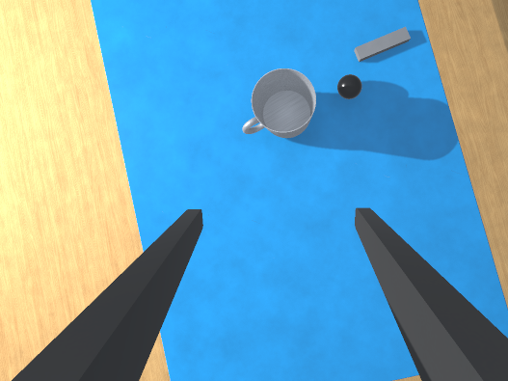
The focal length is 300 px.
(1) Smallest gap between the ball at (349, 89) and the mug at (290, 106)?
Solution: approximately 1.9 in
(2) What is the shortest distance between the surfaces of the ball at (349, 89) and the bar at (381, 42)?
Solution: approximately 1.3 in
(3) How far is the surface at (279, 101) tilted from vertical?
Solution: approximately 90 degrees
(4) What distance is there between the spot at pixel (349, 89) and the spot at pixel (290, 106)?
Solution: approximately 4.0 in
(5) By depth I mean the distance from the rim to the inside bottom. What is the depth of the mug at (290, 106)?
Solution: approximately 3.6 in
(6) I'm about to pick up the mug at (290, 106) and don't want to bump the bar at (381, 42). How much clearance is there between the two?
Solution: approximately 4.4 in
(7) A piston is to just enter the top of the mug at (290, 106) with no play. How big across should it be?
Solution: approximately 3.6 in
